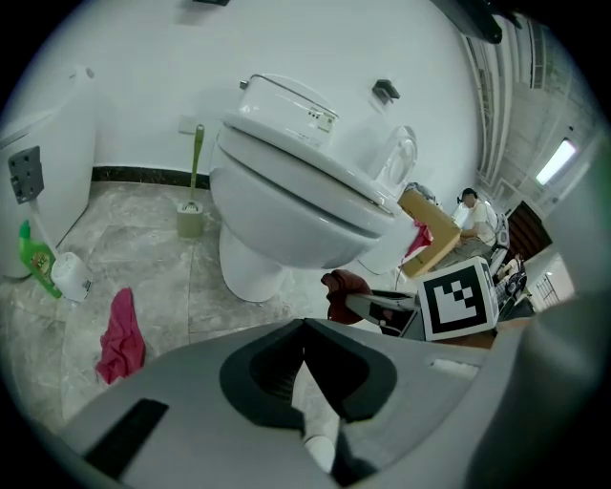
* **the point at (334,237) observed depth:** 13cm
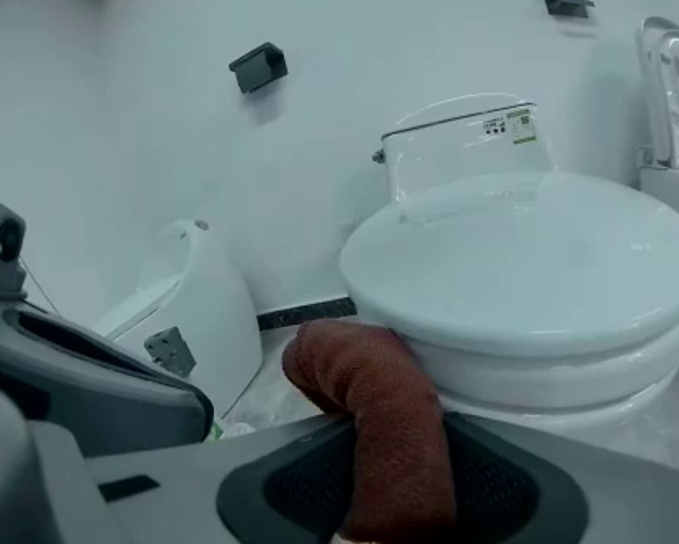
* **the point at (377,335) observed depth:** 11cm
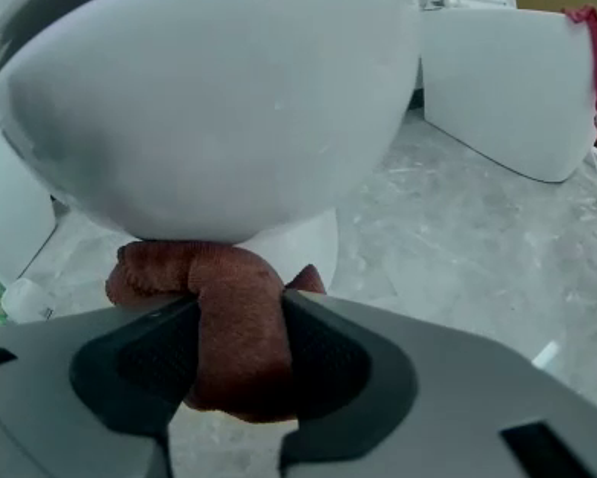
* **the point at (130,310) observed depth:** 7cm
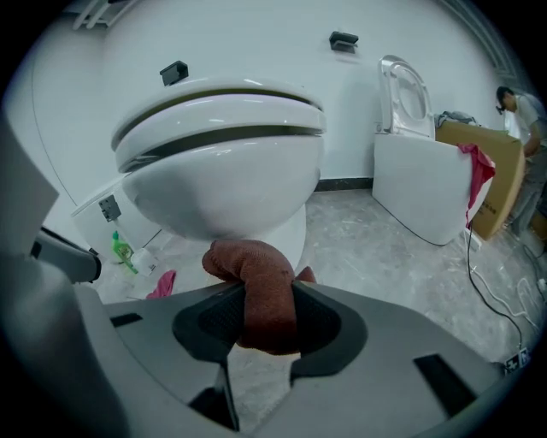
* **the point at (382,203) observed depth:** 67cm
